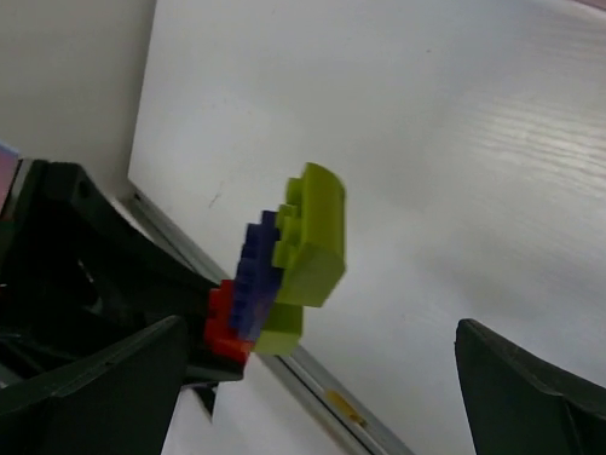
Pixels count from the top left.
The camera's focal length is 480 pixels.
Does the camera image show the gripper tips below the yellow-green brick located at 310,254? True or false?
True.

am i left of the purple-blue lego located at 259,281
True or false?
False.

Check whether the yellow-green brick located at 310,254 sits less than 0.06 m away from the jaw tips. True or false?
True.

